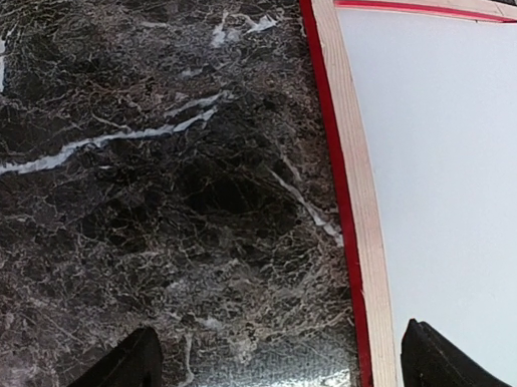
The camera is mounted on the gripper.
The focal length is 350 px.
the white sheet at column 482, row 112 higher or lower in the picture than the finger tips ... Higher
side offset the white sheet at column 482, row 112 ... Right 6.2 inches
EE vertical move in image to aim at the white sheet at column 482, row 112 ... Up
